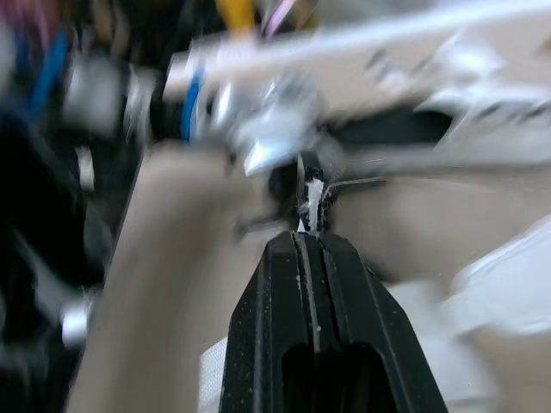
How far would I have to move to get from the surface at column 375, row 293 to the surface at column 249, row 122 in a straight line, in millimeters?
200
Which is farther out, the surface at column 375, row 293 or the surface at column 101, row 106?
surface at column 101, row 106
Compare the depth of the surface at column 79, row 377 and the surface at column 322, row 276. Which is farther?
surface at column 79, row 377
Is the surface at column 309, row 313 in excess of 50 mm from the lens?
yep
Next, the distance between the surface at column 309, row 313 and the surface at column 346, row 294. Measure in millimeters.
8
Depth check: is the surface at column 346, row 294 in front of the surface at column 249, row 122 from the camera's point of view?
yep
